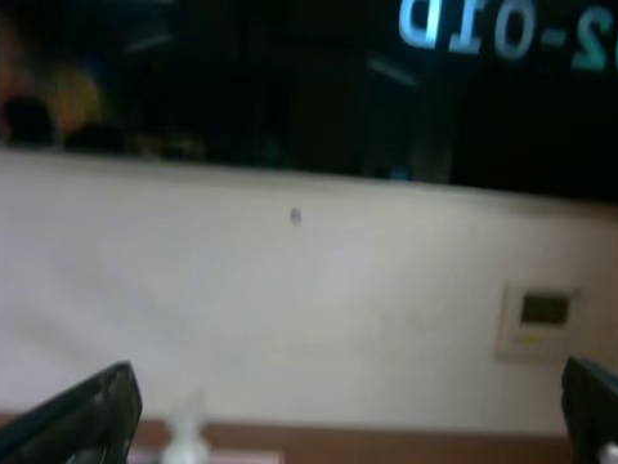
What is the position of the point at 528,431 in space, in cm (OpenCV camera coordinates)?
(37.2, 33.7, 67.7)

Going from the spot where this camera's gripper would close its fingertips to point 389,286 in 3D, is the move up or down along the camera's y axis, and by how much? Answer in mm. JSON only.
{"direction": "down", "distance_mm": 51}

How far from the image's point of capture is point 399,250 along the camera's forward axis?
63.8cm

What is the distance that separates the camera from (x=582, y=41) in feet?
2.004

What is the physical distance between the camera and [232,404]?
0.673 metres

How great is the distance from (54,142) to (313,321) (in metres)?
0.458

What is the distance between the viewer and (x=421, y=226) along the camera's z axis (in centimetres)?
63.3

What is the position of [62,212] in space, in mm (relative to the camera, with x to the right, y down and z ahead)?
(-357, -29, 632)

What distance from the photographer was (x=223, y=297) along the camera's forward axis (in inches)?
25.59

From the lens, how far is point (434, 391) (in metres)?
0.668

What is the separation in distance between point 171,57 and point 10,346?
19.39 inches

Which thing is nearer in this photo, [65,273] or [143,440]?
[143,440]

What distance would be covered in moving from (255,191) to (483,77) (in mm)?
386

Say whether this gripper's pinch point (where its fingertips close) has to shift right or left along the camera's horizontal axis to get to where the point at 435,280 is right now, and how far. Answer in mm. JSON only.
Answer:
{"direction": "right", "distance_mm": 193}

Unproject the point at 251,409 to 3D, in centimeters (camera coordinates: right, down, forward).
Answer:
(-9.0, 28.3, 67.4)

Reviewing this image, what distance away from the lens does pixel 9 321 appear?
653mm

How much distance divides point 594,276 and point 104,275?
76.3cm

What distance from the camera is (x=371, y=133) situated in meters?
0.623

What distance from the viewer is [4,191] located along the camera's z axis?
62.8cm

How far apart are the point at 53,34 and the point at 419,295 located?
64.8 cm

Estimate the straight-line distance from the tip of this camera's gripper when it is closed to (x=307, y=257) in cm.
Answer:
54.7

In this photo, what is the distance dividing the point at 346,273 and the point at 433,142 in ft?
0.790

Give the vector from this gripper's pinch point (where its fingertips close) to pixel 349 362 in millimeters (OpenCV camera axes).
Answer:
(59, 174, 568)
